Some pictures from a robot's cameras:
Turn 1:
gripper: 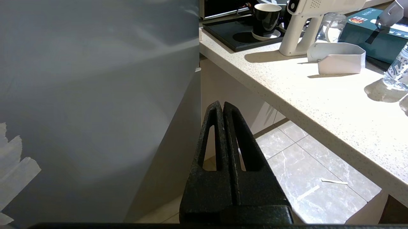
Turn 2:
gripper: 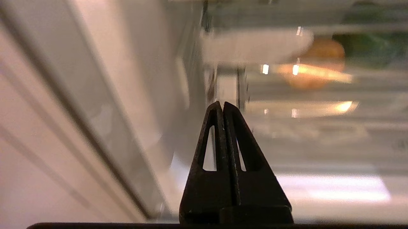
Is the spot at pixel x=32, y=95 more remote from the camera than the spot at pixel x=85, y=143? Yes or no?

No.

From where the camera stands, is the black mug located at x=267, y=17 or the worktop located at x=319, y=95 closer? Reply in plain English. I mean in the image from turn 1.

The worktop, I think.

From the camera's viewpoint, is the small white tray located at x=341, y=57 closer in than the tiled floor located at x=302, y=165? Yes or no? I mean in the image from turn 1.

Yes.

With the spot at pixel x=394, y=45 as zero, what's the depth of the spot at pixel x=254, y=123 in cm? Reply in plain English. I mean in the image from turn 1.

Roughly 76.1 cm.

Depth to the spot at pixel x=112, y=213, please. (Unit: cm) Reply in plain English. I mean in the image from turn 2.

Depth: 32.2 cm.

